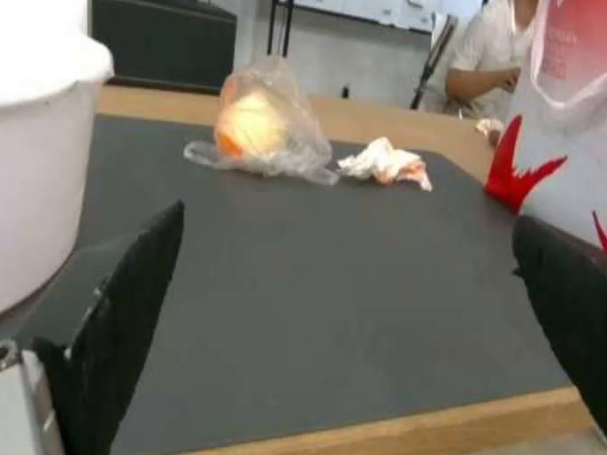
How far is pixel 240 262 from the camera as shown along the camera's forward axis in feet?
1.009

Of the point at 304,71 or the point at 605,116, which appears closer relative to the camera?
the point at 605,116

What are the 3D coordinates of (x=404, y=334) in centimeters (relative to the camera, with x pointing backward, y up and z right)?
(-28.2, -5.3, 6.7)

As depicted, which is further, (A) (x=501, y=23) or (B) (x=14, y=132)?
(A) (x=501, y=23)

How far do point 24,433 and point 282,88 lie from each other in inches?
15.94

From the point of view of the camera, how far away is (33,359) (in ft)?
0.242

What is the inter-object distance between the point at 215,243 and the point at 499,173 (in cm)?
37.7

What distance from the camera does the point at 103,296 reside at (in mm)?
86

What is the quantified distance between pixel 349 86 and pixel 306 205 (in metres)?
3.334

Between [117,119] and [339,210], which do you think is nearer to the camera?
[339,210]

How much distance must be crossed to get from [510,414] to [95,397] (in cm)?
23.7

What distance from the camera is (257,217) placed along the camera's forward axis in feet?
1.201

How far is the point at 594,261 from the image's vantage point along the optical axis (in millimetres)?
93

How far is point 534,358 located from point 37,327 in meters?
0.299

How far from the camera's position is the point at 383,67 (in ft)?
12.029

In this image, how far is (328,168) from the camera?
50.2 cm

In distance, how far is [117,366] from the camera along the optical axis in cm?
9.2

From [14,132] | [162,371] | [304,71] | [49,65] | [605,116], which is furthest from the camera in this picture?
[304,71]

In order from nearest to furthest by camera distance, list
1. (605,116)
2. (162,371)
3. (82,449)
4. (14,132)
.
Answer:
(82,449)
(14,132)
(162,371)
(605,116)

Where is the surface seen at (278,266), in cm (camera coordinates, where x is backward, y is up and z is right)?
(-31.3, -2.1, -1.8)

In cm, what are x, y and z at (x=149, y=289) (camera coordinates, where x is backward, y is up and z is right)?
(-10.7, -1.2, -3.8)

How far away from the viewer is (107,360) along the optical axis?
88mm

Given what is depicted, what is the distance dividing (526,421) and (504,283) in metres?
0.127
